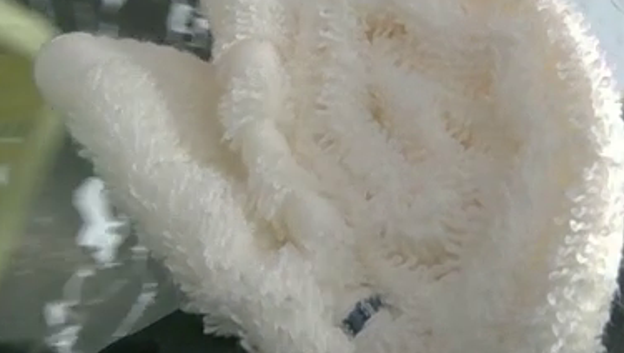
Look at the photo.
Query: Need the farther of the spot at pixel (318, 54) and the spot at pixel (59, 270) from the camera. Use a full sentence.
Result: Of the spot at pixel (318, 54) and the spot at pixel (59, 270), the camera is farther from the spot at pixel (59, 270).
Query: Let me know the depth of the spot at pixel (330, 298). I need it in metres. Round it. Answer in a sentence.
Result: The distance from the camera to the spot at pixel (330, 298) comes out to 0.08 m.
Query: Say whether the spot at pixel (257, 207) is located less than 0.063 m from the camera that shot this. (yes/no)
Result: no
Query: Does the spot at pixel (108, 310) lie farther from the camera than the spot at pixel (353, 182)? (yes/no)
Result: yes
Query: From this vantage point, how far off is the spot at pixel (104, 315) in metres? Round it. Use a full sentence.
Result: From the viewpoint of this photo, the spot at pixel (104, 315) is 0.34 m away.
